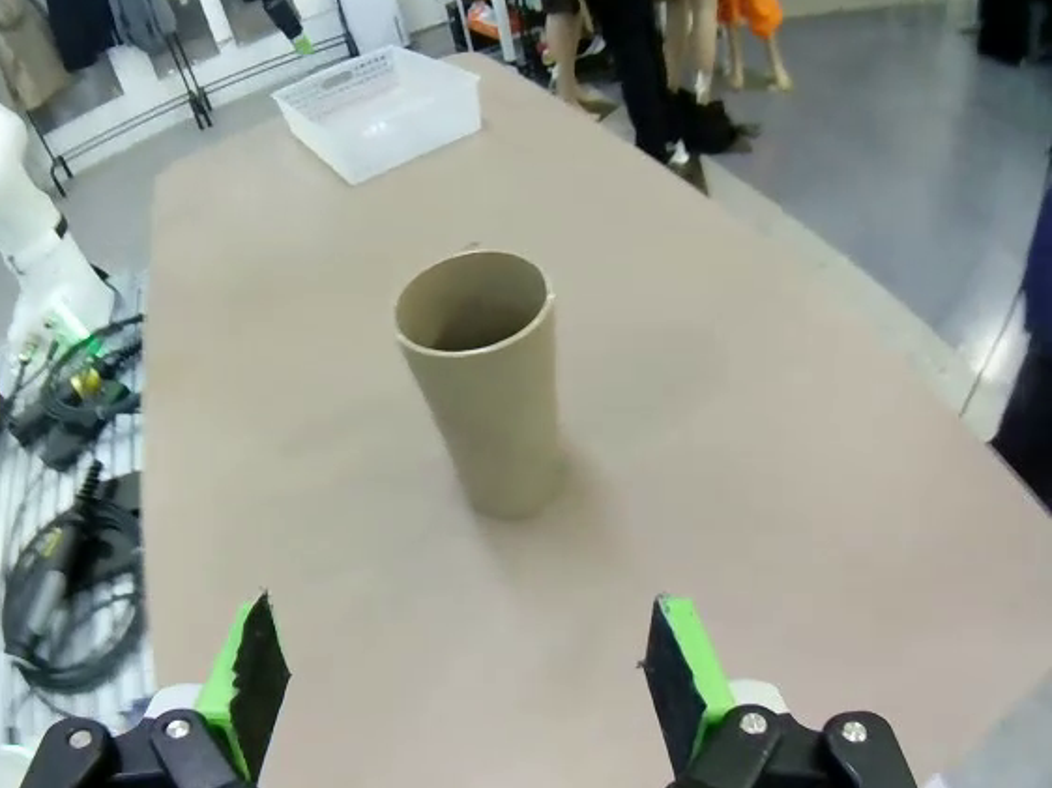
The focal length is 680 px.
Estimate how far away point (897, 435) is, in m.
0.42
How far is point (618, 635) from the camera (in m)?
0.38
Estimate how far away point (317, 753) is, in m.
0.36
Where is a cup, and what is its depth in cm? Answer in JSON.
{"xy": [476, 313], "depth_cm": 39.9}
